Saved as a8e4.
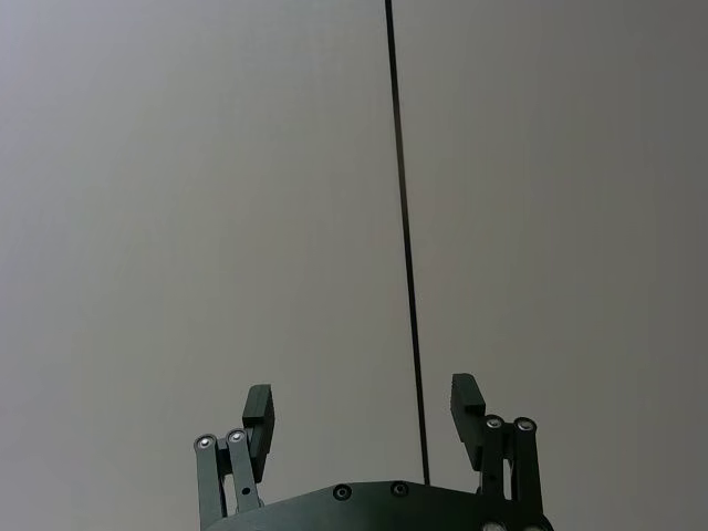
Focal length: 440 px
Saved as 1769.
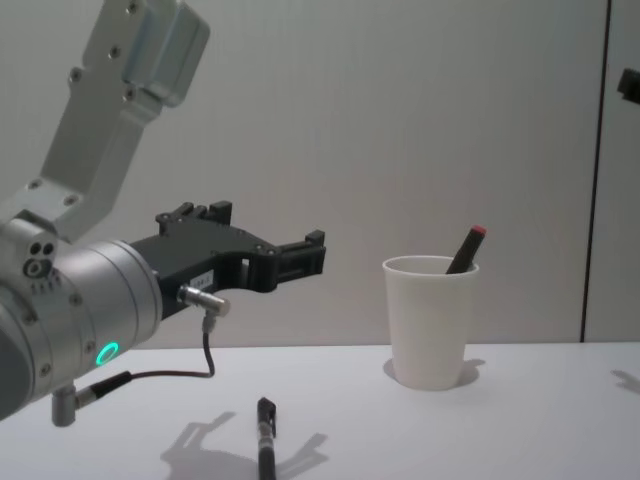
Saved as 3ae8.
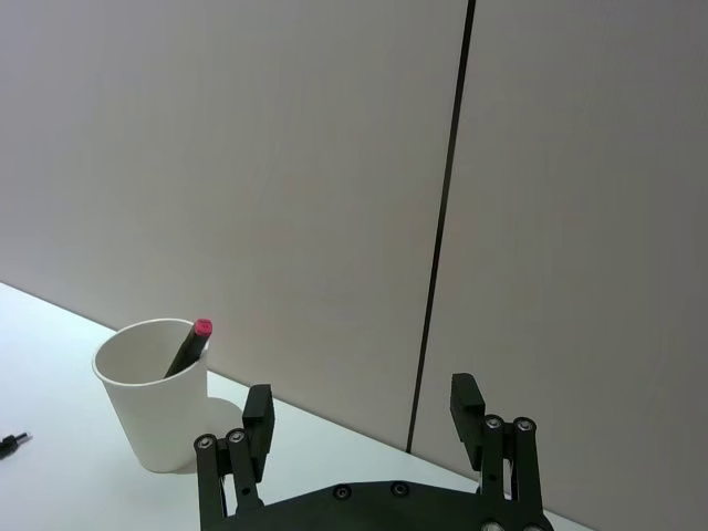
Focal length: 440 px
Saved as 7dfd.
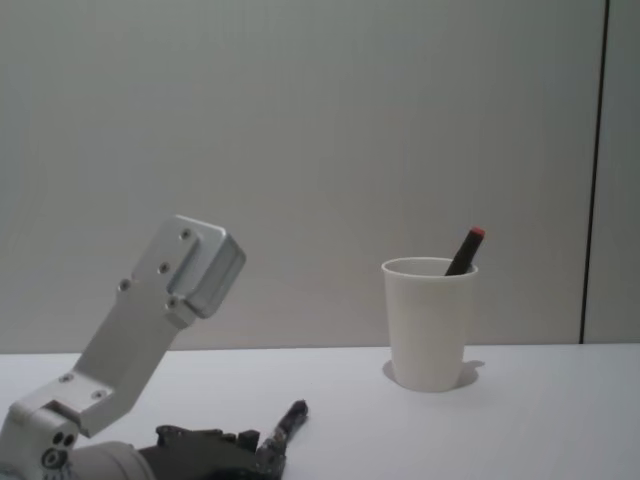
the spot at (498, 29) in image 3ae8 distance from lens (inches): 9.5
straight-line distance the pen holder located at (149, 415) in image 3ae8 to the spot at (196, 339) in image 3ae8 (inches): 2.9
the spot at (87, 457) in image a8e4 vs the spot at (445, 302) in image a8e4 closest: spot at (445, 302) in image a8e4
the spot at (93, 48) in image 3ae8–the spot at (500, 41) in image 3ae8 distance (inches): 14.0
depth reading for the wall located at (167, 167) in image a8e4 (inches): 12.8
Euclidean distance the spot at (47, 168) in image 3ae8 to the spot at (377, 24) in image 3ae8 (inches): 16.9
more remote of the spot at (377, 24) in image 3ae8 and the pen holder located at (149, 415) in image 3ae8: pen holder located at (149, 415) in image 3ae8
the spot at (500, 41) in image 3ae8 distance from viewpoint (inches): 9.6
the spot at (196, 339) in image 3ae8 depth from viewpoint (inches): 13.1
